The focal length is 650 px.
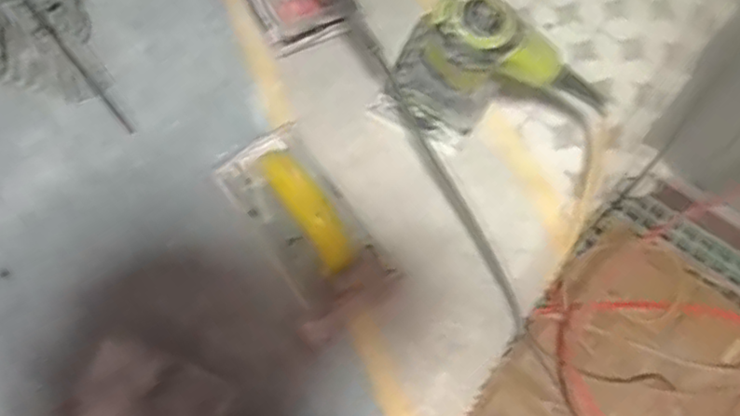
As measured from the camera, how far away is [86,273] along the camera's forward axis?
57.5 centimetres

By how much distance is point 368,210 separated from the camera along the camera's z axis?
616 mm

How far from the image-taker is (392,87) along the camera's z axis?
2.061ft

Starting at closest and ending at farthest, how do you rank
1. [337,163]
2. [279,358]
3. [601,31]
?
[279,358] → [337,163] → [601,31]

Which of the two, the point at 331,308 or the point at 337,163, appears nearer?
the point at 331,308

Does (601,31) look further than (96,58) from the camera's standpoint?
Yes

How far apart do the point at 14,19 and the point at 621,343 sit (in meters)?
1.232

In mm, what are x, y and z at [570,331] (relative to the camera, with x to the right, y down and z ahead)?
(401, 249, 1367)

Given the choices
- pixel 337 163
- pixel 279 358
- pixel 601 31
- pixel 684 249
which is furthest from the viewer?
pixel 684 249

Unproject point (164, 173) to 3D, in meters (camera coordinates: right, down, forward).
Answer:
(-0.200, -0.033, 0.615)

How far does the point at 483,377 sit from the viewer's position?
576 mm

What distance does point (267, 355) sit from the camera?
545 mm

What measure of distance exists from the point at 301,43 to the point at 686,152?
0.948 m

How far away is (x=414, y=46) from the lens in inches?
23.66

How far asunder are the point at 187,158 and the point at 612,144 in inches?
16.68

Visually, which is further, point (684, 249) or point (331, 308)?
point (684, 249)

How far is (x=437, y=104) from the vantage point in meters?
0.617

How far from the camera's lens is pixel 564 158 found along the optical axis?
64.7 cm

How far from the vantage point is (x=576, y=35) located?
71.1 centimetres

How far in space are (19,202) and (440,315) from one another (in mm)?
407

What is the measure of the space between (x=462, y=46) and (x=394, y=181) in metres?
0.144

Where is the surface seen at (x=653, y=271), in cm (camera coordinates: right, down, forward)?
(58.0, 12.9, 140.7)

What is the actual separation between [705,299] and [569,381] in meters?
0.378
